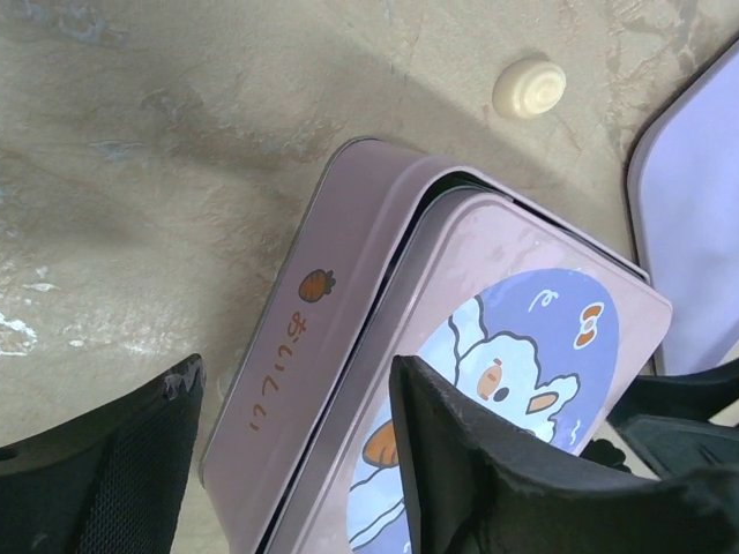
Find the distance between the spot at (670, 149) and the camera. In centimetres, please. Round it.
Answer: 33 cm
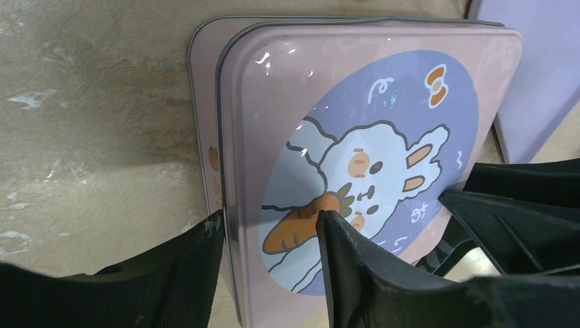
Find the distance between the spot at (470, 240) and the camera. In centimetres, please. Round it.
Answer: 36 cm
